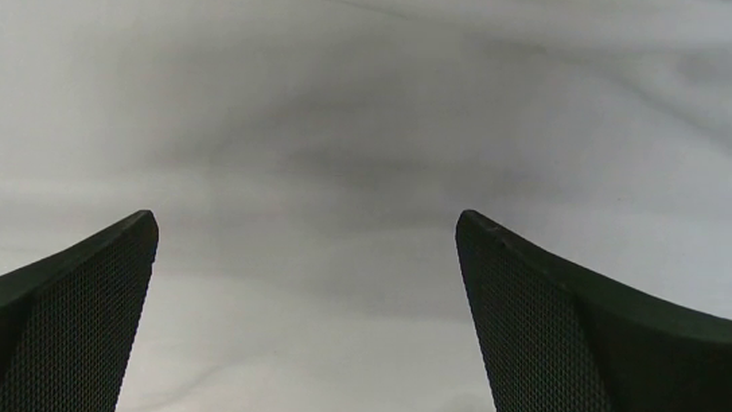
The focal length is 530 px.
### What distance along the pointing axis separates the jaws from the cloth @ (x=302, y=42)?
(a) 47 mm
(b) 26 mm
a

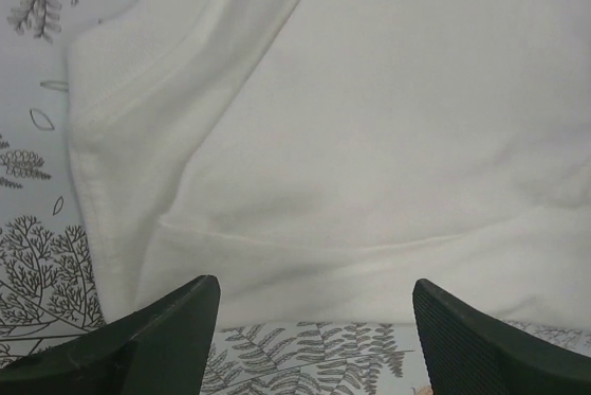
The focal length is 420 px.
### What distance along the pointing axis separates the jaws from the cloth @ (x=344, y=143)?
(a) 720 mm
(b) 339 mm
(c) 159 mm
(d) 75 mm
d

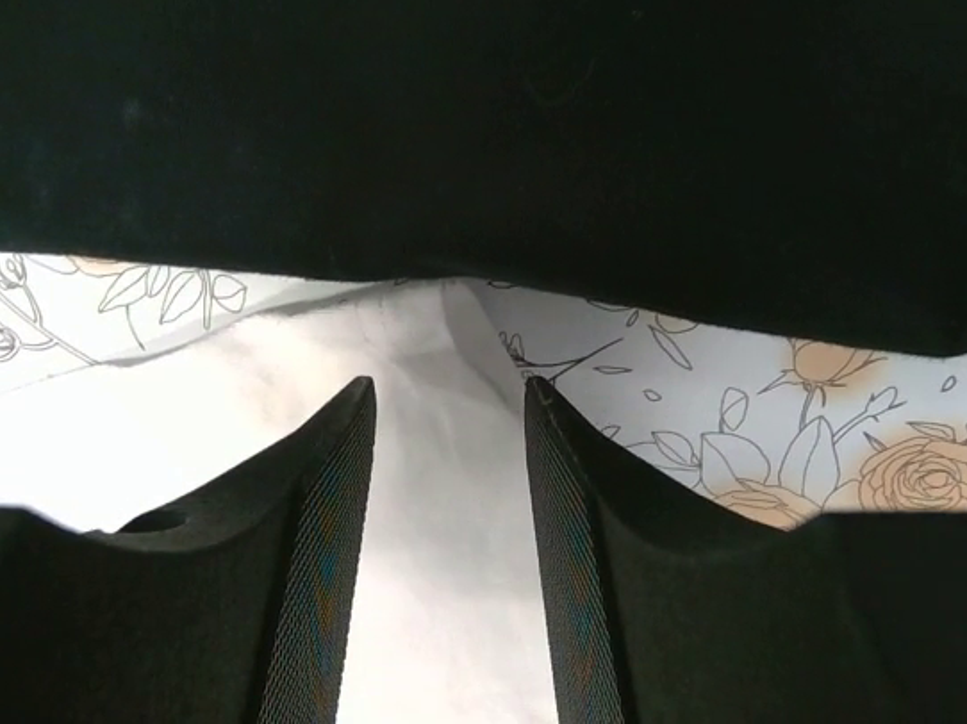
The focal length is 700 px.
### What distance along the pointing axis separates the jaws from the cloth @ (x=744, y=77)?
14 mm

